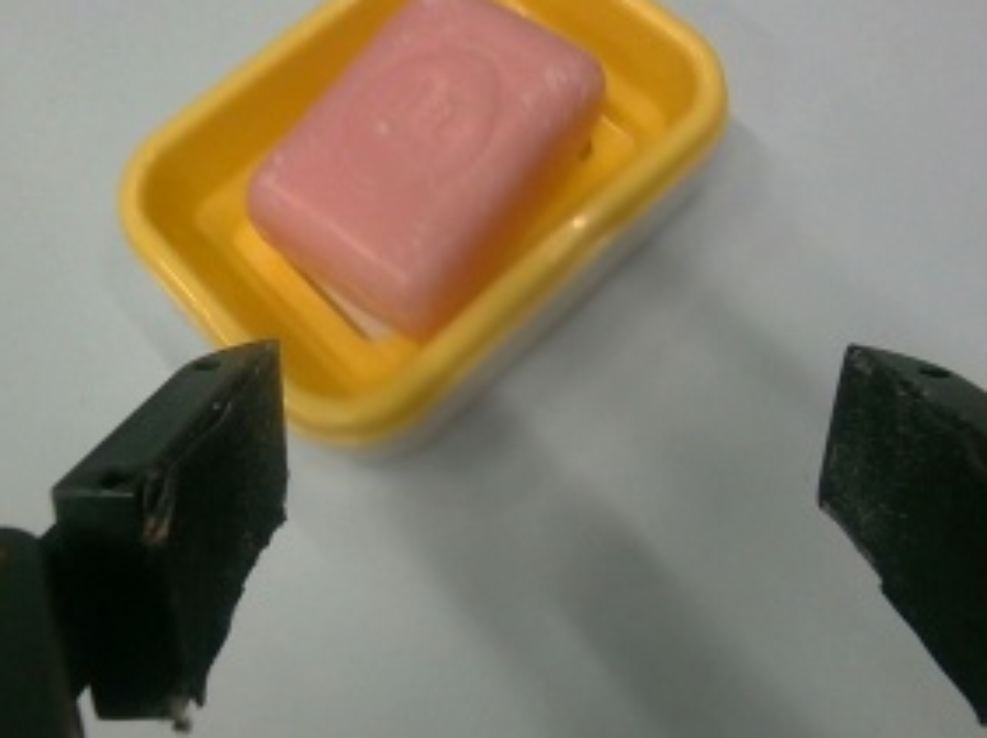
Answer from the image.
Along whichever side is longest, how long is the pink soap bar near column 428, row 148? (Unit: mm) Best guess, 78 mm.
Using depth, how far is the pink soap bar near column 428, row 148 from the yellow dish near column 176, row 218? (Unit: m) Straight line: 0.068 m.
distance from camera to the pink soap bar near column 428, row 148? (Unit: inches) Maybe 6.5 in.
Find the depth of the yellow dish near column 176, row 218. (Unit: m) That's 0.186 m.
